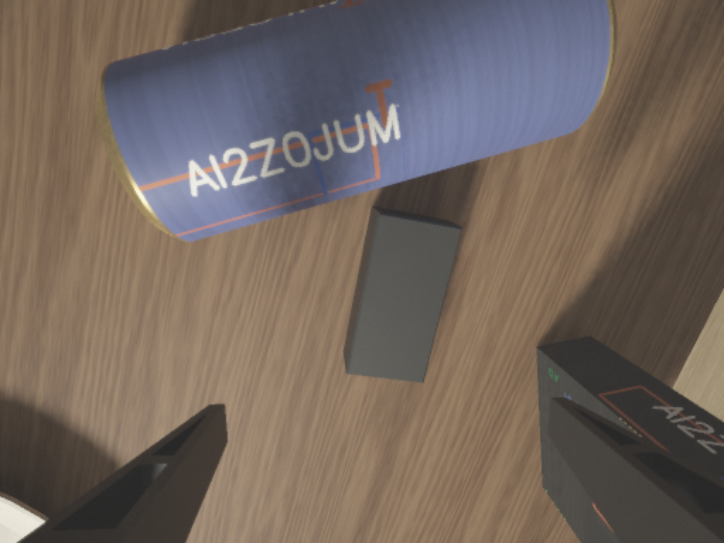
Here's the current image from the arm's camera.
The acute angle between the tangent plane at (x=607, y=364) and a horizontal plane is 90°.
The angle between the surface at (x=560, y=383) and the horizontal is 90°.
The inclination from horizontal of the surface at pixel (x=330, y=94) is 3°.
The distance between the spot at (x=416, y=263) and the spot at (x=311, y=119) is 6.6 centimeters.
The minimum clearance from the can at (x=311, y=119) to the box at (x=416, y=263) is 0.9 centimeters.
